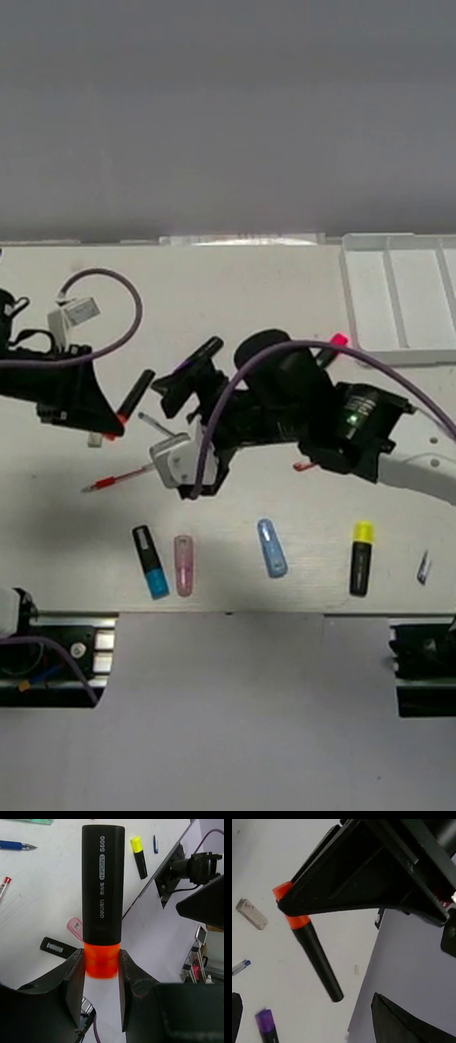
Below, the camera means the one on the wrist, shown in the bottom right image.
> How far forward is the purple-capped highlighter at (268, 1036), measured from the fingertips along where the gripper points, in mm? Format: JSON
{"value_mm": 120}
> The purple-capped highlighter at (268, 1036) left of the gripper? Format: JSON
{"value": true}
